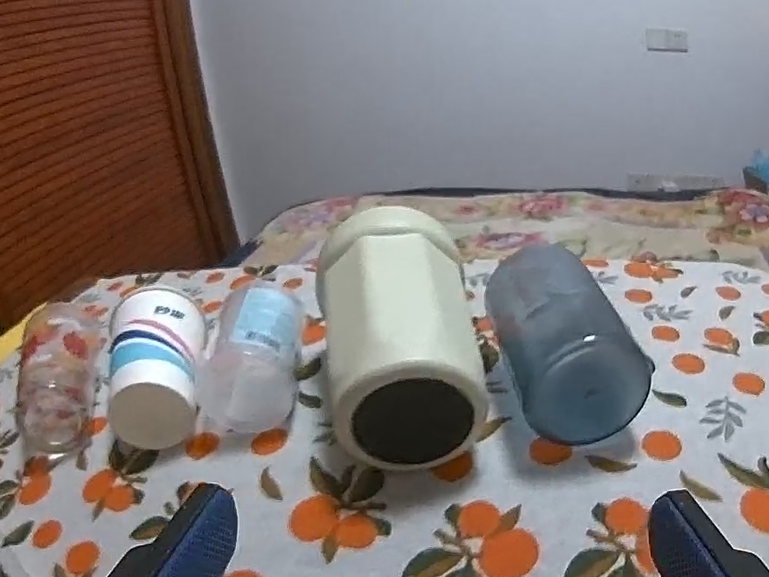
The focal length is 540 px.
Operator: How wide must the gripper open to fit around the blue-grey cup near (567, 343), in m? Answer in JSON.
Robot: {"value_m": 0.060}
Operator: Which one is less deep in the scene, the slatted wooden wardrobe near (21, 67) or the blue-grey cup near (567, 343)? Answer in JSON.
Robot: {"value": "blue-grey cup"}
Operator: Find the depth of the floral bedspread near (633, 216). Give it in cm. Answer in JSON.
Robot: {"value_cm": 123.5}
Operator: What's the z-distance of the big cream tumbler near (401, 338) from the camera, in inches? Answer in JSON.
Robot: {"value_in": 8.8}
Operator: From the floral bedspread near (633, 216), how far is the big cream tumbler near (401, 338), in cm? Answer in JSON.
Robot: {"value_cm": 116.0}
